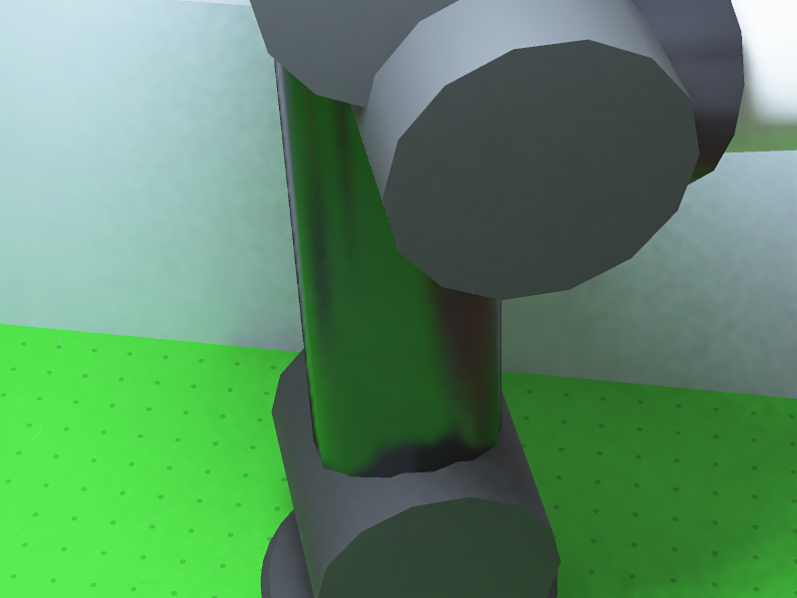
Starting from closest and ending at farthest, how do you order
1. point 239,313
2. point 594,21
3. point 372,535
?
point 594,21
point 372,535
point 239,313

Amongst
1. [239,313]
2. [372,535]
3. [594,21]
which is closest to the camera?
[594,21]

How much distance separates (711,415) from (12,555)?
1.164 feet

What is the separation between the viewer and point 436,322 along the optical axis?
0.686 metres

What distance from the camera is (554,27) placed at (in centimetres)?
55.5

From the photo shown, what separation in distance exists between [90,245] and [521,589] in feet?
1.033

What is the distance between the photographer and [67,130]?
2.990 feet

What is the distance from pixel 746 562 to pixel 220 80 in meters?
0.335

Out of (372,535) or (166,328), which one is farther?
(166,328)

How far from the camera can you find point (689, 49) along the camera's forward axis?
0.606 metres

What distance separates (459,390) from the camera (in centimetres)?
71.6

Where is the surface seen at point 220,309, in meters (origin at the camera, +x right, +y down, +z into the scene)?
(-0.092, 0.005, 0.979)

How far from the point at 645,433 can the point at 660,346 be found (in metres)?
0.045

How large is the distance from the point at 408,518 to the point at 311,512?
0.168 feet

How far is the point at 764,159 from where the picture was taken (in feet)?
2.853

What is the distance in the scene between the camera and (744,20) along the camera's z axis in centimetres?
62.9

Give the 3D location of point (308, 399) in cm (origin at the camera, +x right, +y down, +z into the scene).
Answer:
(-3.8, 4.2, 79.3)

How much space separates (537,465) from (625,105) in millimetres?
390

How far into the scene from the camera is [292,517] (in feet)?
2.829

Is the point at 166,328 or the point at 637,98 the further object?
the point at 166,328

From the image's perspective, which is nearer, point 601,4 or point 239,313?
point 601,4

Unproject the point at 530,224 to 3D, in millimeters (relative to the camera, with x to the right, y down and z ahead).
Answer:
(42, -23, 595)

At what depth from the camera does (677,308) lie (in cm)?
93.8
